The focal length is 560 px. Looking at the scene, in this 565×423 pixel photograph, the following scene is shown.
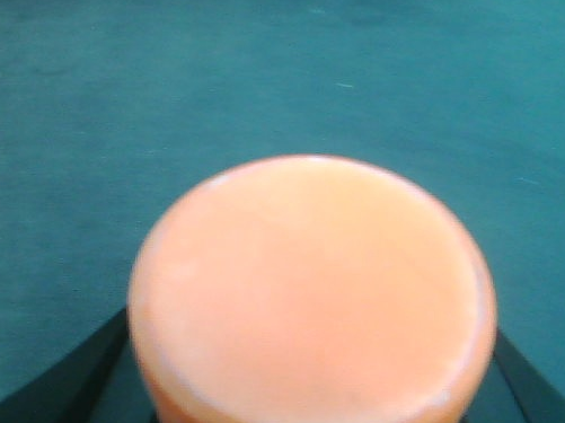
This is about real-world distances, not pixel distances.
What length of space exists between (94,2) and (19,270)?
320mm

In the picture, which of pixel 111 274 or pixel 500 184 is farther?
pixel 500 184

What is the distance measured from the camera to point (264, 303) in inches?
2.96

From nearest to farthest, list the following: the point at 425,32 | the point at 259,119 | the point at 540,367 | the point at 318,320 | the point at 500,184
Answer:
the point at 318,320 → the point at 540,367 → the point at 500,184 → the point at 259,119 → the point at 425,32

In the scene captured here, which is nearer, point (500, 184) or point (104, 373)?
point (104, 373)

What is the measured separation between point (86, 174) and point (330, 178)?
1.220 ft

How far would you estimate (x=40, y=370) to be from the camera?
336mm

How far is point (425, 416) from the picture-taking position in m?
0.065

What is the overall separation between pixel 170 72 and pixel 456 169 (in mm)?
264

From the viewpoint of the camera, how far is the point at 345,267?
80 mm

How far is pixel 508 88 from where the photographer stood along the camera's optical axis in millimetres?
489

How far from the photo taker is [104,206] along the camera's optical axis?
40.9 cm

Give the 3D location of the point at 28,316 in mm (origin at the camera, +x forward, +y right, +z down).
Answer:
(357, -157, 65)

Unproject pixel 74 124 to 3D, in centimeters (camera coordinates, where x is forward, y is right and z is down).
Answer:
(46.2, -17.0, -7.2)

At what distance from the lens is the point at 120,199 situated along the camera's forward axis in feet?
1.352

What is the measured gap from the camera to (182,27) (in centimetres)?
54.5

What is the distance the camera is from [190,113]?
469 millimetres

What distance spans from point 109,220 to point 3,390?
0.406 feet

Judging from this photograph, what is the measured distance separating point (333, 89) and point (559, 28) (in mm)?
249

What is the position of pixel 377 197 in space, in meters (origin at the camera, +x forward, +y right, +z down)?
(0.088, 0.015, -0.002)

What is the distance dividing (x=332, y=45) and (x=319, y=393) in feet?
1.624

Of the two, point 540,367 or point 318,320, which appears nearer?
point 318,320

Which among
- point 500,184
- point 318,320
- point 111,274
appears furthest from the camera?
point 500,184
